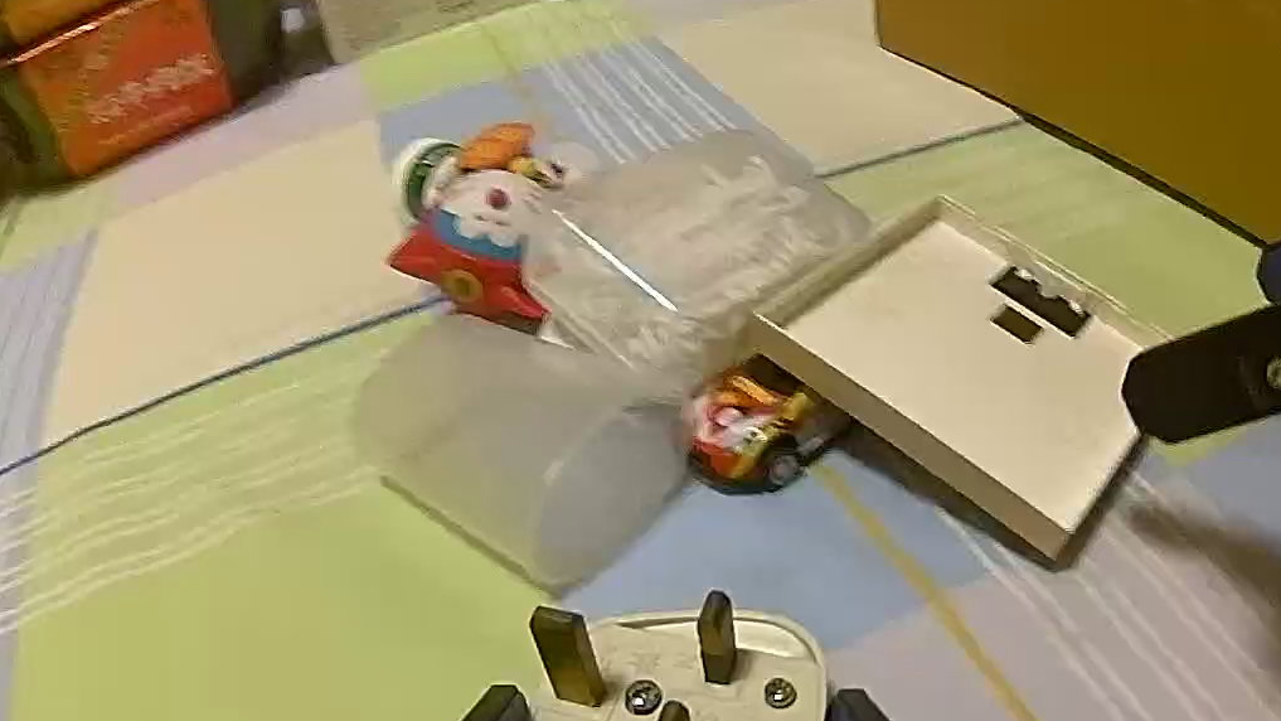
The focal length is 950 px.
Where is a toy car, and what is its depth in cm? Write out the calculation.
Position in the image: (755, 427)
Edge pixels: (702, 478), (799, 384)
Apparent span = √((799 − 702)² + (478 − 384)²) = 135 px
Physical span ≈ 3.1 cm
Depth = focal length × physical span ÷ apparent span = 950 × 3.1 ÷ 135 = 21.8 cm
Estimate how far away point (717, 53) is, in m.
0.401
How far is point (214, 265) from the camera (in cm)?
32.3
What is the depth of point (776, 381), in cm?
21.6
